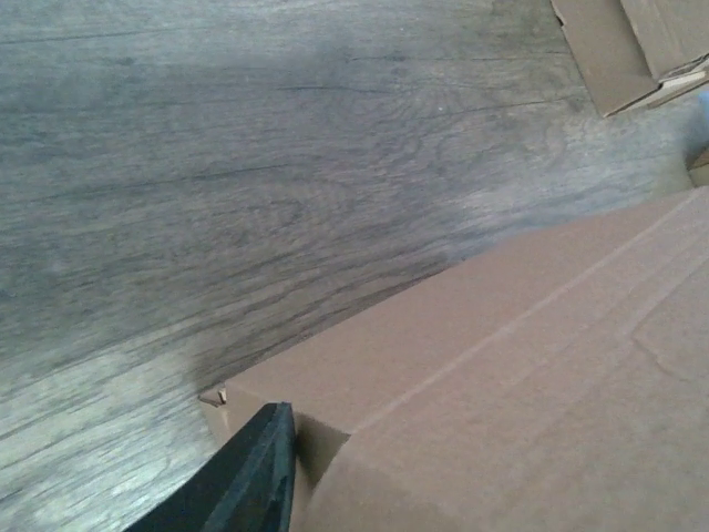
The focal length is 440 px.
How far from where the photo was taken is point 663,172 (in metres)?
0.439

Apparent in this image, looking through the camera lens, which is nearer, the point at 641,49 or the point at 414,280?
the point at 414,280

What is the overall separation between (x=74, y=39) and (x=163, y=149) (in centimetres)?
6.1

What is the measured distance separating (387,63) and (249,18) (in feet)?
0.300

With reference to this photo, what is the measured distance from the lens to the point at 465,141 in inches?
12.11

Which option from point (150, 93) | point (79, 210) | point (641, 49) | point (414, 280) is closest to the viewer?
point (79, 210)

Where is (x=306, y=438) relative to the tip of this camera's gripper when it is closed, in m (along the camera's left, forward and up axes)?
(0.013, 0.005, -0.004)

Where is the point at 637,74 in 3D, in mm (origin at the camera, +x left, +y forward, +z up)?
(-237, 366, 166)

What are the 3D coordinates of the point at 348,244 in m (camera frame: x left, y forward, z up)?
(0.006, 0.245, 0.014)

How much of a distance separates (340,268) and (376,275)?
0.90 inches

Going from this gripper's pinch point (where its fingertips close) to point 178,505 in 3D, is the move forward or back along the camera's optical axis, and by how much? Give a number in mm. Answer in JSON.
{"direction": "back", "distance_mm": 40}

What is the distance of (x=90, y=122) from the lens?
19.3cm

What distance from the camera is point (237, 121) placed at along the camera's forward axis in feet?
0.746

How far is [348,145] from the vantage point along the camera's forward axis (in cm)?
25.8

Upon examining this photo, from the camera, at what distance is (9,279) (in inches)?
6.63

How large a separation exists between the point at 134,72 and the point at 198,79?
3.0 centimetres

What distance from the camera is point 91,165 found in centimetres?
19.0

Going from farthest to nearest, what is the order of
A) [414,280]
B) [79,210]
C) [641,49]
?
[641,49]
[414,280]
[79,210]

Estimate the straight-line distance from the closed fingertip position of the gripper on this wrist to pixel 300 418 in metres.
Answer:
0.018

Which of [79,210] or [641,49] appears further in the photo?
[641,49]

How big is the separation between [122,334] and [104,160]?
0.078 metres

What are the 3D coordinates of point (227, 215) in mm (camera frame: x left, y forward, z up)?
(65, 215, 27)

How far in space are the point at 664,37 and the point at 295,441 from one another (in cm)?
41.9

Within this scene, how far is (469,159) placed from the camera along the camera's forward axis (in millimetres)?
306

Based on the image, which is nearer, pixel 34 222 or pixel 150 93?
pixel 34 222

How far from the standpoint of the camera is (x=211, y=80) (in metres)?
0.225

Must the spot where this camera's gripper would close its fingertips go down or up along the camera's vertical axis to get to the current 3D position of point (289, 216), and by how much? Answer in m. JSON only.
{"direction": "up", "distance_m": 0.063}
